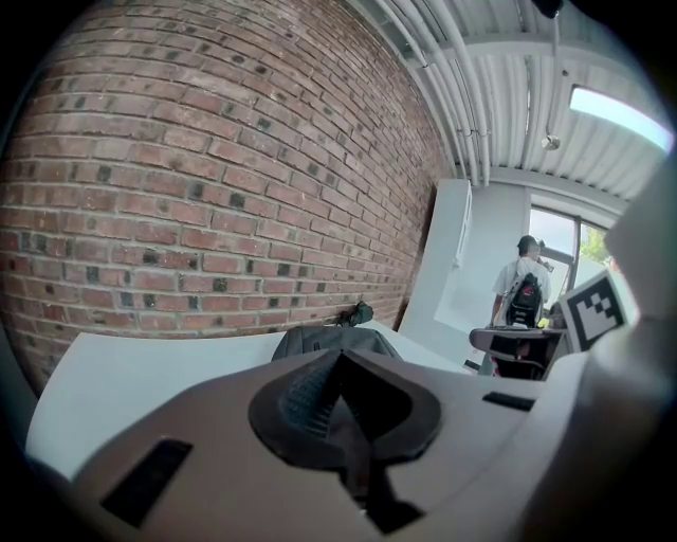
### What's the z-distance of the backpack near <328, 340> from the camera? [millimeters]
390mm

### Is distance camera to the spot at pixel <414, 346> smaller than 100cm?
yes

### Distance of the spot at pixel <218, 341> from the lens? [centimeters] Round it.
39cm

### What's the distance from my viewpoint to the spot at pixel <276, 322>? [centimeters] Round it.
55cm

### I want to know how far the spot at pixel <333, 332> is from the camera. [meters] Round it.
0.42m

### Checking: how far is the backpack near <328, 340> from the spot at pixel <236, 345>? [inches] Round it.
11in

